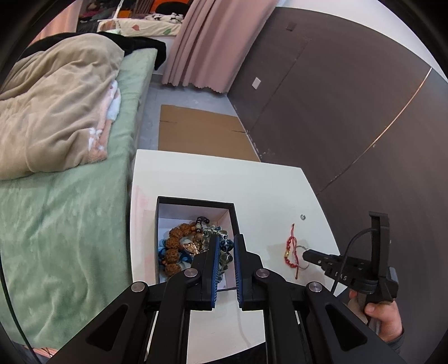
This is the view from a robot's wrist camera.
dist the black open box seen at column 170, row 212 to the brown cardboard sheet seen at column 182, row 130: 99.0 cm
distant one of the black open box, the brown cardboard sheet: the brown cardboard sheet
